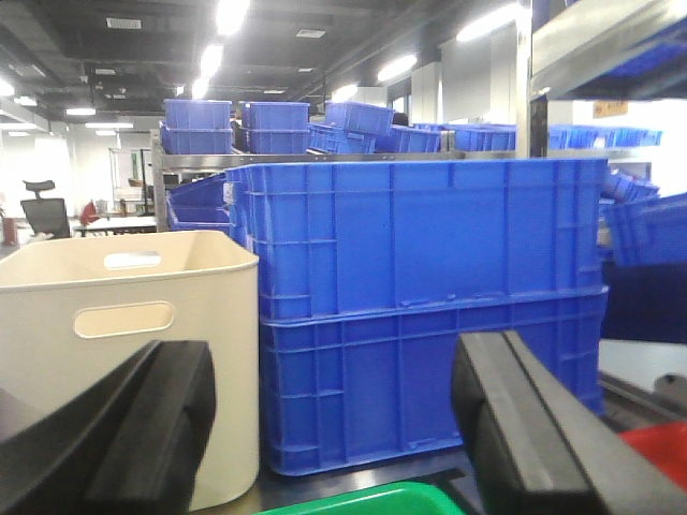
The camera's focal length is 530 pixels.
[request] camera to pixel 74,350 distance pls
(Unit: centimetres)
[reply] The camera is 43.9 centimetres from pixel 74,350.
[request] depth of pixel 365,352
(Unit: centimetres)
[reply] It's 55.5 centimetres away.
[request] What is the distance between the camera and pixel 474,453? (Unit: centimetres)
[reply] Roughly 9.8 centimetres from the viewpoint.
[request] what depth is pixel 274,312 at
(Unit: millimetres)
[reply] 527 millimetres.
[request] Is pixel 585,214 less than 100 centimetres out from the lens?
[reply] yes
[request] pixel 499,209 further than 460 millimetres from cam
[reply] yes
